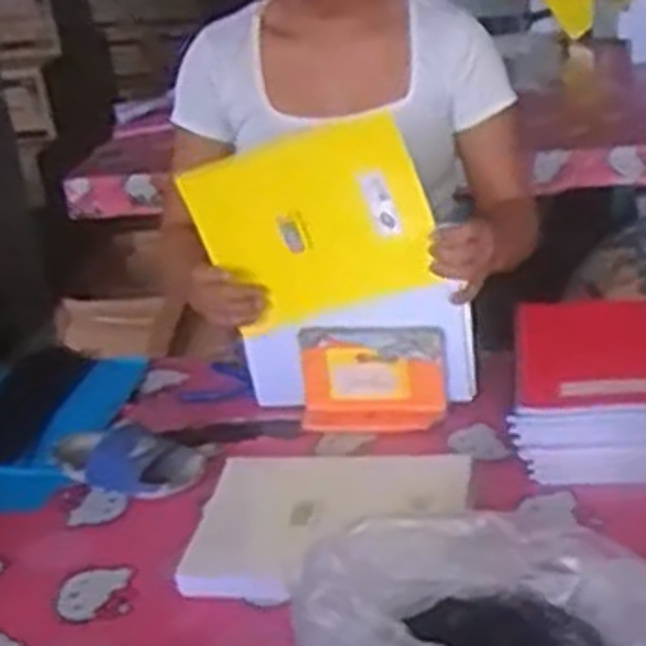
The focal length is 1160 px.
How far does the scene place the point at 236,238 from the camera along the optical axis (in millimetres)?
1347

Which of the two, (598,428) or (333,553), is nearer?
(333,553)

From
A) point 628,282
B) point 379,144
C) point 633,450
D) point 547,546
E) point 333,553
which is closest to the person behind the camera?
point 333,553

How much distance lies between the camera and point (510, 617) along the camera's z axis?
0.833 metres

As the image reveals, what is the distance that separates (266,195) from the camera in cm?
132.7

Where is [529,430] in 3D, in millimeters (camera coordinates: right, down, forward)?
(212, 110, 1178)

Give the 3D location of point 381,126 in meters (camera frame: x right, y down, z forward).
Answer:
(0.065, -0.216, 1.284)

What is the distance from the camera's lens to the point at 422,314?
1316 mm

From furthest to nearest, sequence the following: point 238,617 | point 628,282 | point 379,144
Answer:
point 628,282
point 379,144
point 238,617

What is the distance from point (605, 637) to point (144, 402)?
0.812m

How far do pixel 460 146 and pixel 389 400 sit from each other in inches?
16.41

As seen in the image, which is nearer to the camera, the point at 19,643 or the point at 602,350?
the point at 19,643

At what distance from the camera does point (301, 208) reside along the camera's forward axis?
1.342m

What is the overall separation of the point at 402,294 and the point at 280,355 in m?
0.180

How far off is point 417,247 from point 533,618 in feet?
2.065

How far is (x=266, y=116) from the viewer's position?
5.170ft

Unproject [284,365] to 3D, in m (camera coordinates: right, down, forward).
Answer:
(-0.046, 0.052, 1.421)

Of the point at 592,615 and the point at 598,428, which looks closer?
the point at 592,615

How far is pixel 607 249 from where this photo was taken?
2.701 meters

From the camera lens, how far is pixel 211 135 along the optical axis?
5.358 feet

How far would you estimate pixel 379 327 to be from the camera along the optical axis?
1.354 meters

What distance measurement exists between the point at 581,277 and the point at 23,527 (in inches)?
71.02

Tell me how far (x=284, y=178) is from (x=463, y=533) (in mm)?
553
